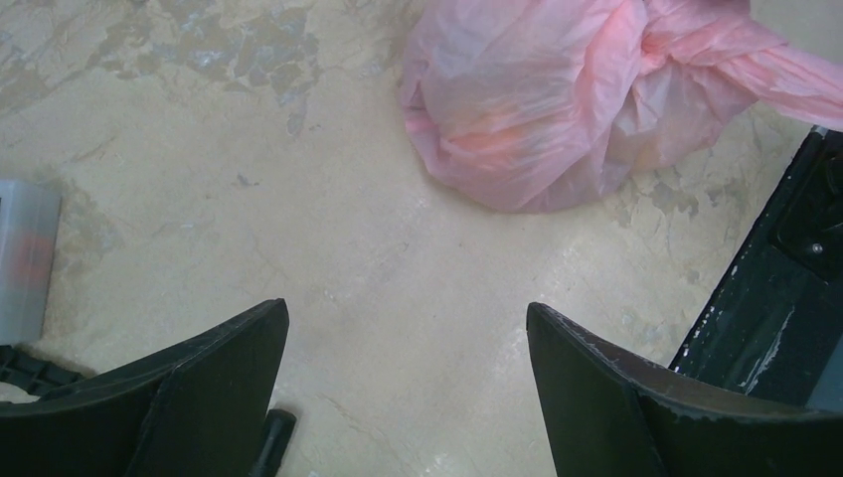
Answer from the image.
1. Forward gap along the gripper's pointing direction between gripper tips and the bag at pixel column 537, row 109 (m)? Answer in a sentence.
The approach depth from the fingertips to the bag at pixel column 537, row 109 is about 0.167 meters.
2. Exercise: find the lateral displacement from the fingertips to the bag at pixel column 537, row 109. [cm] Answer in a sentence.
Measured left/right from the fingertips, the bag at pixel column 537, row 109 sits 7.9 centimeters to the right.
